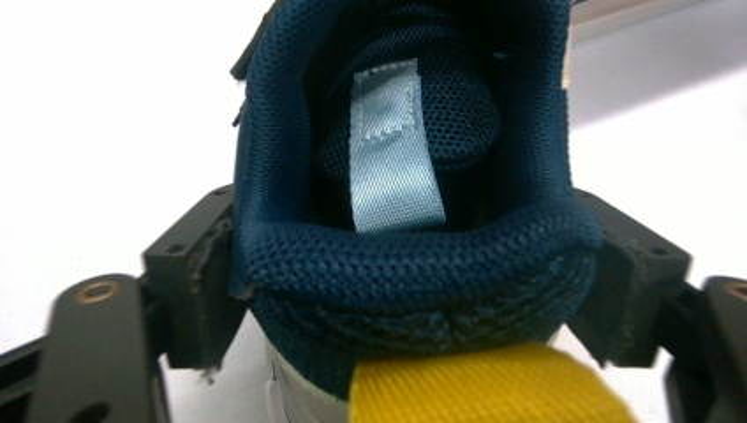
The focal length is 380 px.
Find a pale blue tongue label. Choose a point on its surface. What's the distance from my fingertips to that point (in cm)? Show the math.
Where the fingertips would meet: at (390, 195), depth ≈ 10.8 cm
Pale blue tongue label: at (393, 145), depth ≈ 7.1 cm
Forward = object depth - fingertip depth = 7.1 - 10.8 = -3.7 cm
Right of the fingertips ≈ -0.1 cm
Down from the fingertips ≈ -0.8 cm
Total distance = √(forward² + right² + down²) = √((-3.7)² + (-0.1)² + (-0.8)²) = 3.8 cm
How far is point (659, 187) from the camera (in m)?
0.166
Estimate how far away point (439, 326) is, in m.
0.061
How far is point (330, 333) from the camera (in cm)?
6.2
